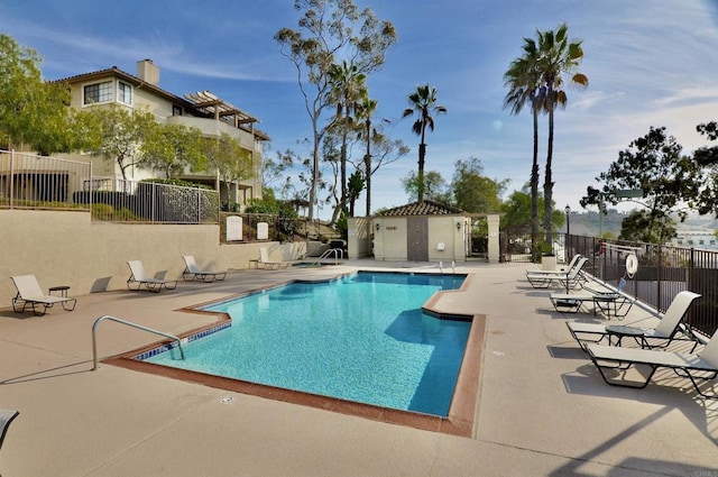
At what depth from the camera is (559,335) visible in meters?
6.83

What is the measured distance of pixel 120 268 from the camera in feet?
41.7

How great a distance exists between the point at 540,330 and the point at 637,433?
380 centimetres

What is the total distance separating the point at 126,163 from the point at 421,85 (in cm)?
2235

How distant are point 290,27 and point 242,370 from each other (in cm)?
2918

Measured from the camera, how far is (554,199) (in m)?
47.6

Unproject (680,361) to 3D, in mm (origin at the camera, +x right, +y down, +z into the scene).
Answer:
(3648, 1401, 4301)

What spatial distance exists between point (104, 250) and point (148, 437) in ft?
35.5

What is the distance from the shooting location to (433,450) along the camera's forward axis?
3219 mm

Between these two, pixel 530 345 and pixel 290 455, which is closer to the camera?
pixel 290 455

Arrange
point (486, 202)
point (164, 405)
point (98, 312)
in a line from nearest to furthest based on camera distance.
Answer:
point (164, 405)
point (98, 312)
point (486, 202)

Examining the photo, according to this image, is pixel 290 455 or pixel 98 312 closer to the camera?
pixel 290 455

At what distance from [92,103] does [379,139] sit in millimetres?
22672

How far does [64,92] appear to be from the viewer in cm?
1498

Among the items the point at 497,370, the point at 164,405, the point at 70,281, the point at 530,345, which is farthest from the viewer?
the point at 70,281

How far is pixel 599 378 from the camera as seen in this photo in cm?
480

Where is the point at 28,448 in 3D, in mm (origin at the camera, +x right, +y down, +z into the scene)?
(-2856, 1814, 3275)

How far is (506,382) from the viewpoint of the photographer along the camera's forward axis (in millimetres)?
4703

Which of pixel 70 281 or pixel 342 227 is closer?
pixel 70 281

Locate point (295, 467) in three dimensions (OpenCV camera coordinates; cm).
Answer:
(-49, 178, 296)

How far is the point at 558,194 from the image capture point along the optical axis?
4678 centimetres

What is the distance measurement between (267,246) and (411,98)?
60.3 feet

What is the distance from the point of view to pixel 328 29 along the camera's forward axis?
29.3 meters
